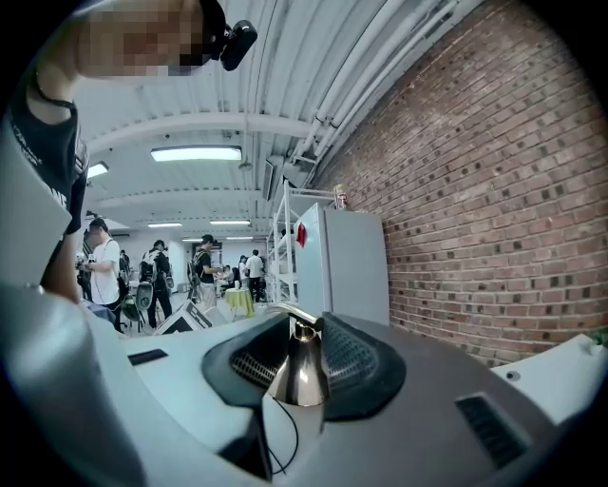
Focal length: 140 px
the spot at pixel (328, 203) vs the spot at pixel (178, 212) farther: the spot at pixel (178, 212)
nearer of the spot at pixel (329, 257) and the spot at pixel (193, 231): the spot at pixel (329, 257)
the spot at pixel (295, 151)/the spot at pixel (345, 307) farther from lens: the spot at pixel (295, 151)
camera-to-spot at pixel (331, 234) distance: 0.83 m
